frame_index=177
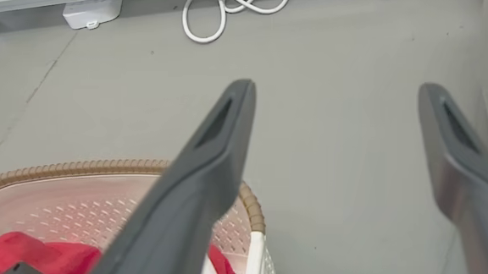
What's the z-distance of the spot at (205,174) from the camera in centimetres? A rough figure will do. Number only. 8
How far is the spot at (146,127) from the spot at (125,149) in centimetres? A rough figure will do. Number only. 4
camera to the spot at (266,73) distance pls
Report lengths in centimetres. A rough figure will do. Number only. 62
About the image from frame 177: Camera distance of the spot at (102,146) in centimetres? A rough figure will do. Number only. 63
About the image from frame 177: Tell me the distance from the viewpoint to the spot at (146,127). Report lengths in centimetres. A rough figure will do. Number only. 63
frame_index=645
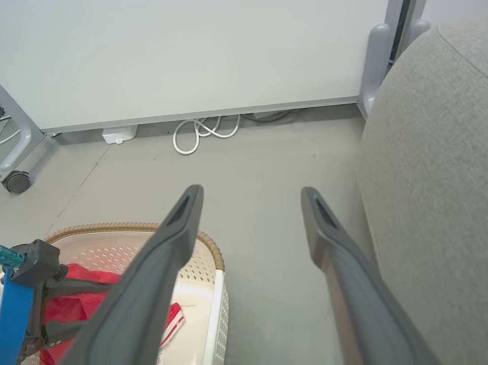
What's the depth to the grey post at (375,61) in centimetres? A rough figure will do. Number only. 53
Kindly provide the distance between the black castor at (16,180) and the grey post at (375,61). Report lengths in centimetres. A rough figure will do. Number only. 96
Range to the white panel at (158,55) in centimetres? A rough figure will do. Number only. 56
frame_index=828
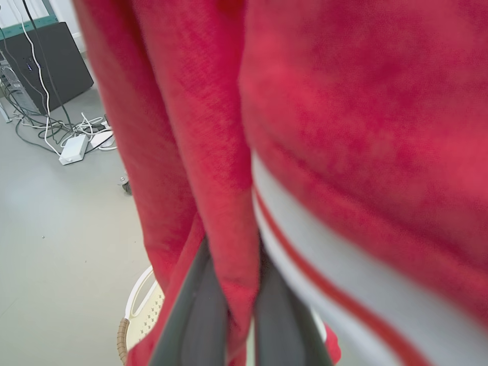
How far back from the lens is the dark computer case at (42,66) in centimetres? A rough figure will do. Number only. 145
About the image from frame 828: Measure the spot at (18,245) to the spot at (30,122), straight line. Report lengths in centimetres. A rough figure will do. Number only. 111
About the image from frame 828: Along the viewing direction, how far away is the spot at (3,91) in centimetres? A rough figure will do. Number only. 144
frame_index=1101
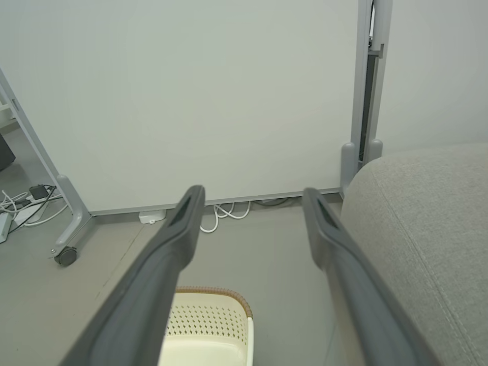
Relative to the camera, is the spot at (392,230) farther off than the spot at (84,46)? Nope
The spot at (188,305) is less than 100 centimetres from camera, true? Yep
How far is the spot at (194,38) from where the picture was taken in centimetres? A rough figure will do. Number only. 61
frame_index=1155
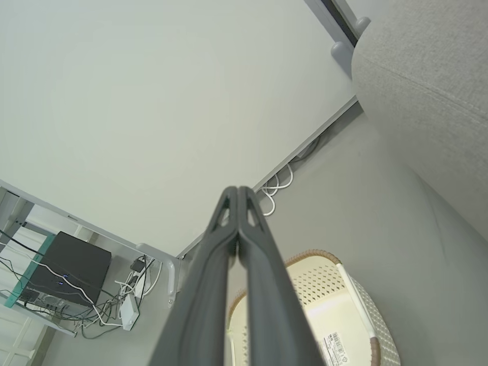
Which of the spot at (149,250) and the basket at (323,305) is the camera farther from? spot at (149,250)
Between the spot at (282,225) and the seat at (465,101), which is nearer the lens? seat at (465,101)
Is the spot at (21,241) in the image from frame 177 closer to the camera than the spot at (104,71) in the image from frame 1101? Yep
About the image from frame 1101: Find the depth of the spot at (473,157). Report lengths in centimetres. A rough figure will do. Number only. 37
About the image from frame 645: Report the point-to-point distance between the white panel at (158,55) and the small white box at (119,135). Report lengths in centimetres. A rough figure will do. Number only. 31
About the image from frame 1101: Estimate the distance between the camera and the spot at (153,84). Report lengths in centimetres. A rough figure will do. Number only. 68
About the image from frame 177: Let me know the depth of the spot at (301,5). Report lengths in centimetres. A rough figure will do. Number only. 69
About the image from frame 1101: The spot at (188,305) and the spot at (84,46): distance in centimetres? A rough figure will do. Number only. 68
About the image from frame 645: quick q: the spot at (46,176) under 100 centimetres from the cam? Yep
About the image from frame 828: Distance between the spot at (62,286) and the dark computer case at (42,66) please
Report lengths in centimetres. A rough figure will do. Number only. 148
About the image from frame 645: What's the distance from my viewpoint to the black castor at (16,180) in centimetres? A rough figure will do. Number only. 67
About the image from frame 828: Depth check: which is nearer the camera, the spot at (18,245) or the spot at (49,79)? spot at (18,245)
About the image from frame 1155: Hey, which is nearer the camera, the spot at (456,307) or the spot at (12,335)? spot at (456,307)
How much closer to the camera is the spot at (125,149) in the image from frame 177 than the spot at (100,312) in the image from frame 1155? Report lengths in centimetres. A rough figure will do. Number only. 97
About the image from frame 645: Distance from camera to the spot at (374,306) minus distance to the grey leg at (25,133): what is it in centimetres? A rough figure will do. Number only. -67
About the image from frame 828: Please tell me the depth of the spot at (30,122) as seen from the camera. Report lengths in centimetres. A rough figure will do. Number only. 149
